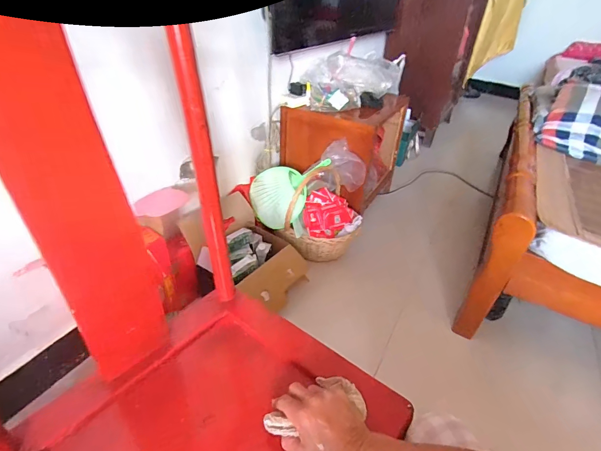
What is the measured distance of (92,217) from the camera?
0.437 m

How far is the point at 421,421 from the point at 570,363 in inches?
34.76

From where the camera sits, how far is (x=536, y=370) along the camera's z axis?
1.059 meters

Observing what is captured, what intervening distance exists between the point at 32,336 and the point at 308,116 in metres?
1.128

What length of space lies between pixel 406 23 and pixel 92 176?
253.5 cm

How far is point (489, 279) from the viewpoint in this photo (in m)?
0.985

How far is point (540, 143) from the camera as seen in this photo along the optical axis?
1.390 m

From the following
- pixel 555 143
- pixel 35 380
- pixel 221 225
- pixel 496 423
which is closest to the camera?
pixel 221 225

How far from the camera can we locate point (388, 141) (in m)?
1.735

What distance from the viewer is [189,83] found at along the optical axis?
0.474 m

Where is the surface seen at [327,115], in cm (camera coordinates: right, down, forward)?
(11.3, -44.3, 140.1)

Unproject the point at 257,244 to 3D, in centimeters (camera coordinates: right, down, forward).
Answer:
(-15.0, 6.9, 127.5)

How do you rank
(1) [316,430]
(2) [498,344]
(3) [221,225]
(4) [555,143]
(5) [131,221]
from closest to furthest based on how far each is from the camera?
(1) [316,430] < (5) [131,221] < (3) [221,225] < (2) [498,344] < (4) [555,143]

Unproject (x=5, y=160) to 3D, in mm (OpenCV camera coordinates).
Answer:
(-296, -66, 373)

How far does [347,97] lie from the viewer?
4.674ft

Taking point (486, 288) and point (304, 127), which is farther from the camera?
point (304, 127)

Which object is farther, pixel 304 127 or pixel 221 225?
pixel 304 127

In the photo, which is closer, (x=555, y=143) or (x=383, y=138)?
(x=555, y=143)

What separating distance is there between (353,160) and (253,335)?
0.939 m

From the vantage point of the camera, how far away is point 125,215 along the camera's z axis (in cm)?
46.5

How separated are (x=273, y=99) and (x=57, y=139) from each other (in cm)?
114.3

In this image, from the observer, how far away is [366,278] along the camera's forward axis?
4.008 ft

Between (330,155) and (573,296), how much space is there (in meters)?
0.910
